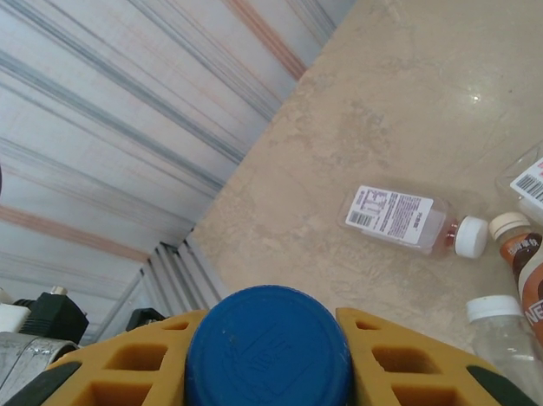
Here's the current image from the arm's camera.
farther of the white label seen at <404, 220> and the brown bottle seen at <527, 261>: The white label.
distance camera to point <537, 104>: 36.7 centimeters.
depth to point <293, 353>: 6.9 centimeters.
estimated depth of point <364, 282>: 41.6 centimeters.
lens-to-point <242, 113> distance: 70.4 centimeters.
3D dist the white label seen at <404, 220> to point <293, 353>: 33.2 centimeters.
farther item, point <17, 57> vs point <528, 320>: Point <17, 57>.
